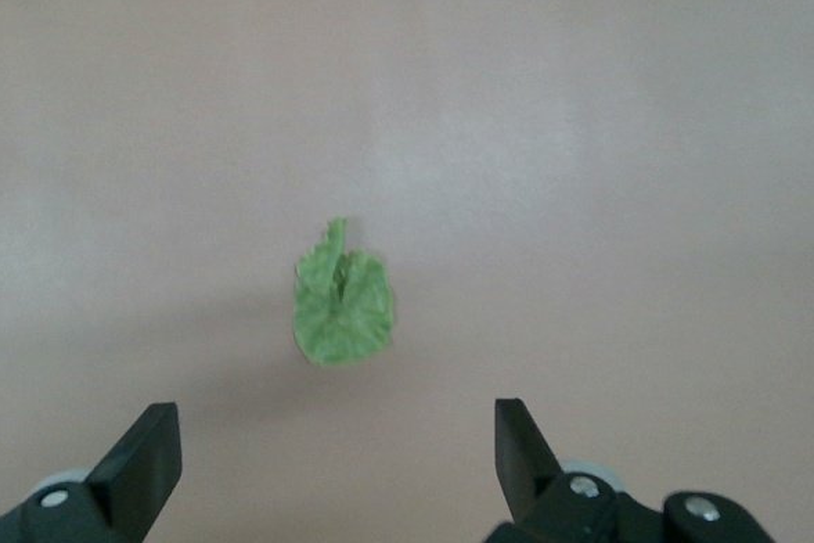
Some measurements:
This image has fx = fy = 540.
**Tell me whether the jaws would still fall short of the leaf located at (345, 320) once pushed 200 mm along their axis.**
yes

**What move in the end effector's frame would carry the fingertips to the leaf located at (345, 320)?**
15 mm to the left, 88 mm down, 357 mm forward

